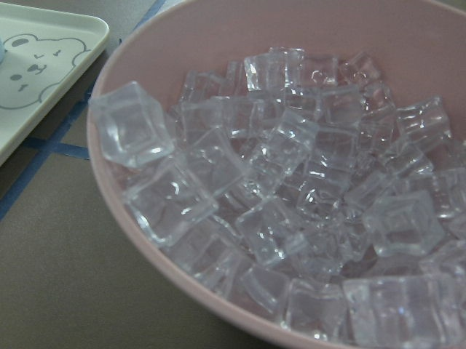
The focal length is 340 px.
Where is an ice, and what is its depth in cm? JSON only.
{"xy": [135, 139], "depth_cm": 13.6}
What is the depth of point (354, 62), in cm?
21.9
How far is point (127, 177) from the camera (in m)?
0.13
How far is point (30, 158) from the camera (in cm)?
23.7
